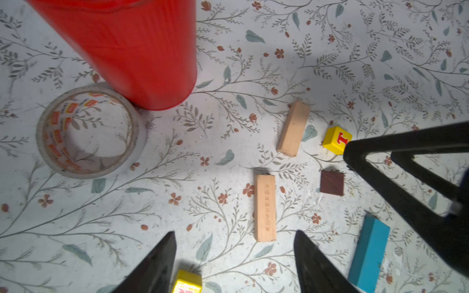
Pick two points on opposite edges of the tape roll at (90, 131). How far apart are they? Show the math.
True size ≈ 9.1 cm
Edges: (85, 86), (96, 178)
Size in the image = √((96 - 85)² + (178 - 86)²) = 93 px
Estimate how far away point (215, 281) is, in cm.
19.5
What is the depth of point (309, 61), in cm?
26.8
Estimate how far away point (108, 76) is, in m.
0.140
